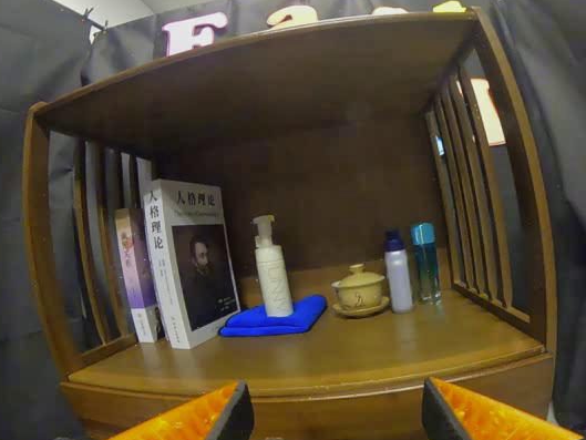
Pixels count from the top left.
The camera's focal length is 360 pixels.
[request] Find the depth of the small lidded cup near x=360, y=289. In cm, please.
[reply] 51.1 centimetres.
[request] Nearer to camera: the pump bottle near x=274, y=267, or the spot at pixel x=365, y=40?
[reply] The spot at pixel x=365, y=40.
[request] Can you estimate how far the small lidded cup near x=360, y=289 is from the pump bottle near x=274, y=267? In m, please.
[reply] 0.141 metres.
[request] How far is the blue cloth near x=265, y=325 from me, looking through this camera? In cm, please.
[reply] 50.5 centimetres.
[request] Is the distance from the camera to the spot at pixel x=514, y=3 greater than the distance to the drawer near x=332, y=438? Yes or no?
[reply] Yes.
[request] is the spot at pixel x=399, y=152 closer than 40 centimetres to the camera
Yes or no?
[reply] No.
